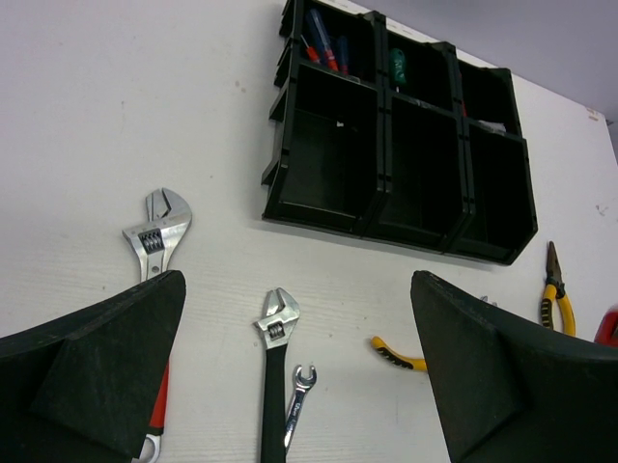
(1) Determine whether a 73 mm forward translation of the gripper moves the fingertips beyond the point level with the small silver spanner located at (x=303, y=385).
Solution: yes
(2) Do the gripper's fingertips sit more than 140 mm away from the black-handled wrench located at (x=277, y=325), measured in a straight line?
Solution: yes
